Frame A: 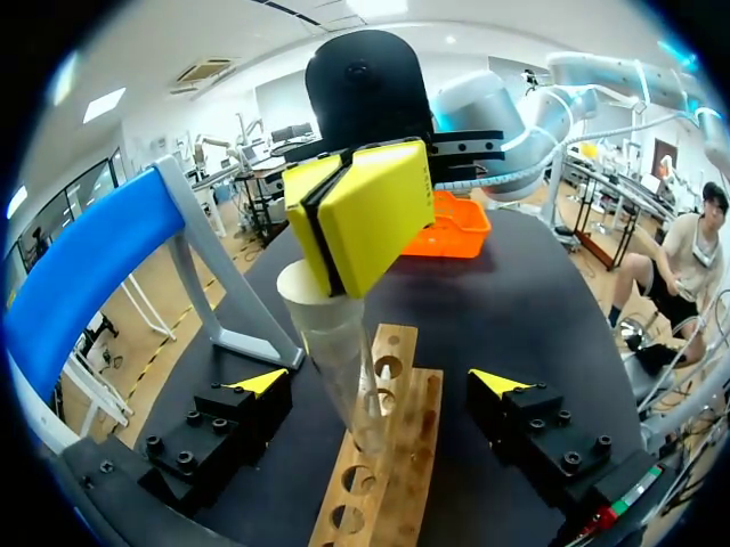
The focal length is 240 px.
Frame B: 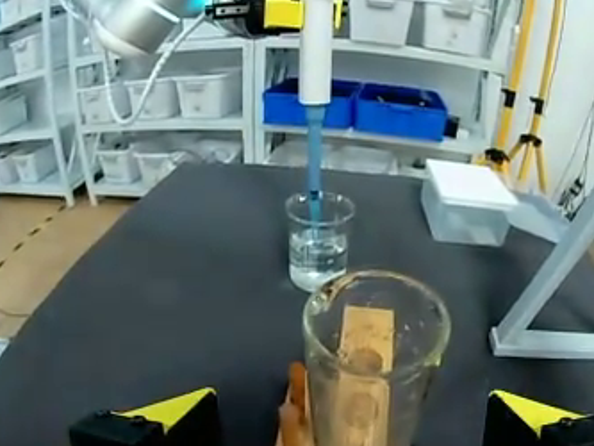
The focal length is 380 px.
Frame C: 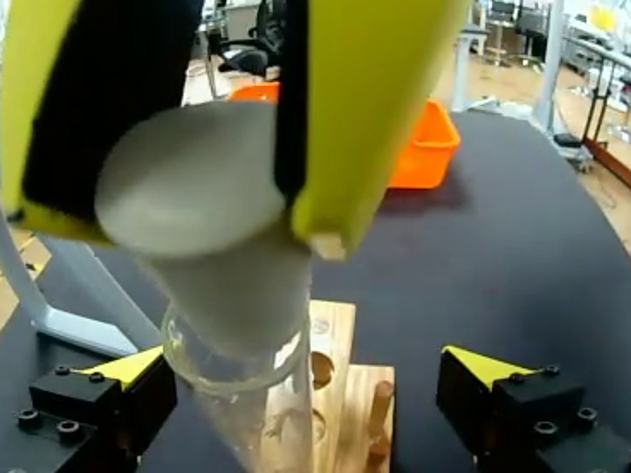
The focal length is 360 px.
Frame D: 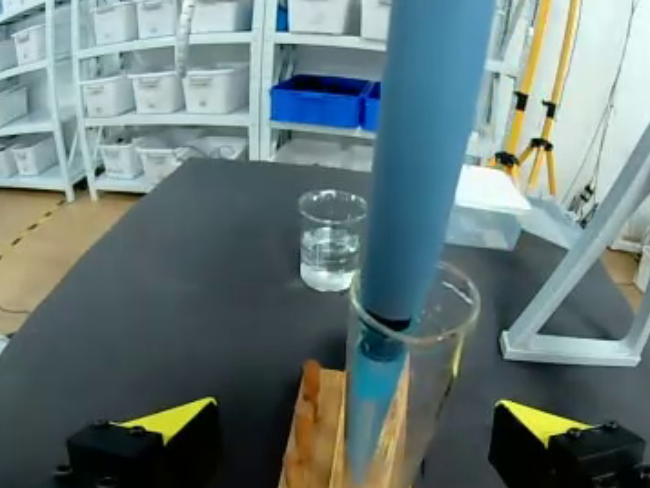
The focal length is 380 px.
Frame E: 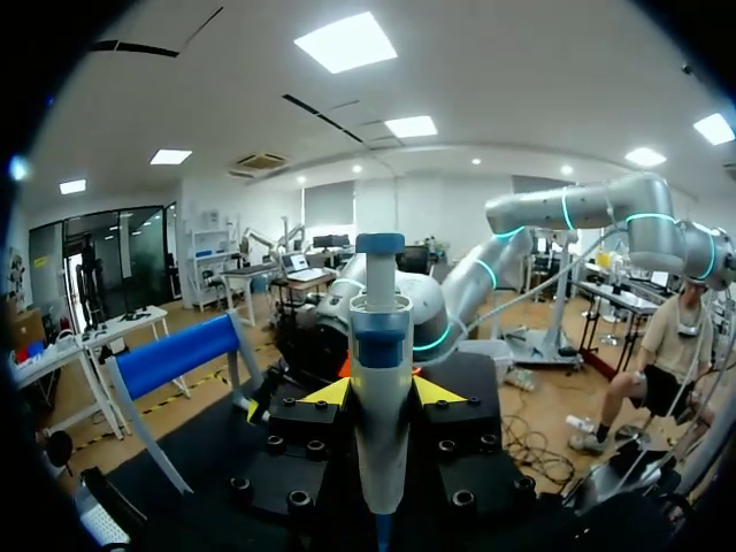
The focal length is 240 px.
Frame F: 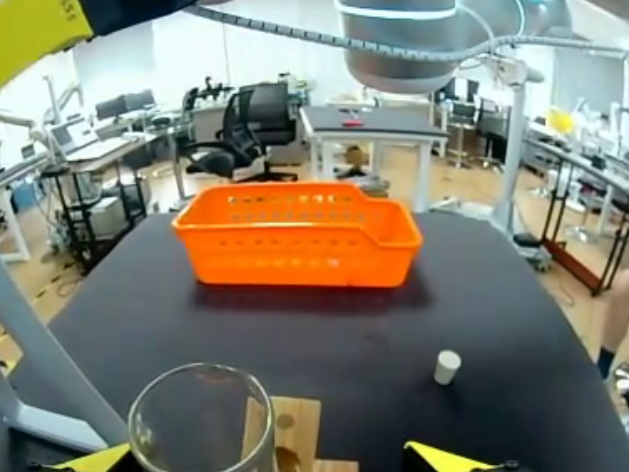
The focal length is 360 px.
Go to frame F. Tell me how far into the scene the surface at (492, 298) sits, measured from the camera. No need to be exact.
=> 42 centimetres
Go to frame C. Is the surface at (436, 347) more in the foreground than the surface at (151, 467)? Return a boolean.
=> False
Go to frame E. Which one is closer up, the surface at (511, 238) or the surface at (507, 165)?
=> The surface at (511, 238)
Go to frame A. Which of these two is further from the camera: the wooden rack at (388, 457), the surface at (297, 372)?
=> The surface at (297, 372)
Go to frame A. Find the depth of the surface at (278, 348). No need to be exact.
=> 26 centimetres
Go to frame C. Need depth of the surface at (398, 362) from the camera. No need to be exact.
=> 26 centimetres
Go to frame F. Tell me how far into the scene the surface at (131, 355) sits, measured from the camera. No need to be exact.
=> 32 centimetres
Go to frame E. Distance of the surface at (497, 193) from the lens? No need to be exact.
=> 462 centimetres
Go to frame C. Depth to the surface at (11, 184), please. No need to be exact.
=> 7 centimetres
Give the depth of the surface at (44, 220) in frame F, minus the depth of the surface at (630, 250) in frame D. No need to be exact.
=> 101 centimetres
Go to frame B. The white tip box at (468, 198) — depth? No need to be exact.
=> 42 centimetres
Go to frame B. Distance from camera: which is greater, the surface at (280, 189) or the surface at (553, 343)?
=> The surface at (280, 189)
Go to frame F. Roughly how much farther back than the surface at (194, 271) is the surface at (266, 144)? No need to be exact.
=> 251 centimetres
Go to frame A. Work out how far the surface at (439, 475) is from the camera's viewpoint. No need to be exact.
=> 17 centimetres
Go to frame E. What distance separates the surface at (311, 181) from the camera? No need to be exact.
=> 536 centimetres
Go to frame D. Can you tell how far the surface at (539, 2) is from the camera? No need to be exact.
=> 117 centimetres
